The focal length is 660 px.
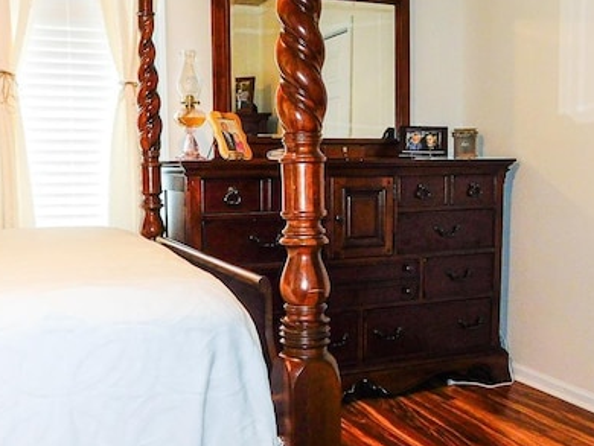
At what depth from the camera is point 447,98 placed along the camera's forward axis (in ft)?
12.5

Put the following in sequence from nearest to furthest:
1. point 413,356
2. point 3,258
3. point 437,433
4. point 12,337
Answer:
point 12,337, point 3,258, point 437,433, point 413,356

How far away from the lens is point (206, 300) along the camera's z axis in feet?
4.20

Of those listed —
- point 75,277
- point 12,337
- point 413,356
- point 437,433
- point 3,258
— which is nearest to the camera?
point 12,337

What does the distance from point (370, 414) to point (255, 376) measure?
1826mm

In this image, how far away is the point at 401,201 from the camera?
3158 millimetres

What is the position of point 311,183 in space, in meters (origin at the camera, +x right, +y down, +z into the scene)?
(0.03, -0.08, 1.33)

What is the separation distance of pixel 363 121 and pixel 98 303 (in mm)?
2572

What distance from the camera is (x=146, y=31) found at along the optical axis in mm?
2672

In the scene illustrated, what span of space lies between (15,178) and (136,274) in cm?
183

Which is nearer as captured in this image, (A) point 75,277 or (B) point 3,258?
(A) point 75,277

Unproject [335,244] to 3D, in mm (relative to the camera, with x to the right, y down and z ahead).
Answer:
(176, 95, 3017)

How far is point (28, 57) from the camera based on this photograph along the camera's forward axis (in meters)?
3.02

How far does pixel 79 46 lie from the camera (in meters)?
3.10

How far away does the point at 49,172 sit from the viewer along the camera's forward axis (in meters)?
3.09

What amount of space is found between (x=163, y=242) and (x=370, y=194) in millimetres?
1109

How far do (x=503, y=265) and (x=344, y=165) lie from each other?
1167mm

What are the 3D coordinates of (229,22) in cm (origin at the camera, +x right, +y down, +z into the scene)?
(-35, -102, 328)

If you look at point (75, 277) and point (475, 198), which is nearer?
point (75, 277)

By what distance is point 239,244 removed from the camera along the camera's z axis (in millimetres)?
2824

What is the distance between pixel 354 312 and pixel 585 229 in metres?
1.13

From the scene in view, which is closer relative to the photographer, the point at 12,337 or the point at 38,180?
the point at 12,337

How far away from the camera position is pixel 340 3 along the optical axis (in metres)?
3.52
